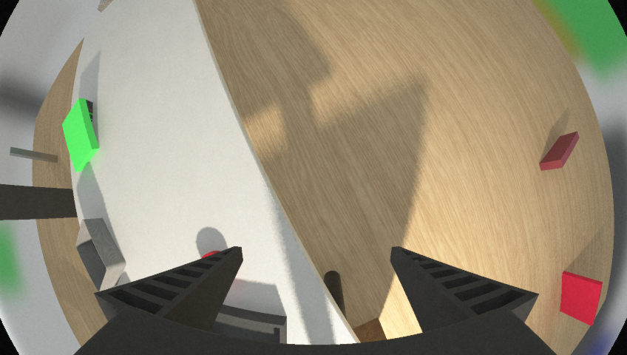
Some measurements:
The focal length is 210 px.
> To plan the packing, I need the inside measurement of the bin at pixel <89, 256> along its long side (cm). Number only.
15
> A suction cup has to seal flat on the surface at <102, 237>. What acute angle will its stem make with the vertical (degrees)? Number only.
90
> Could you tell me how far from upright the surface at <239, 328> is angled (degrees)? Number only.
90
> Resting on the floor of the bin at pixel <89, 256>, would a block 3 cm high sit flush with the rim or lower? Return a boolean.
true
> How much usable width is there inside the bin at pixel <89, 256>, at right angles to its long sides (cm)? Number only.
12
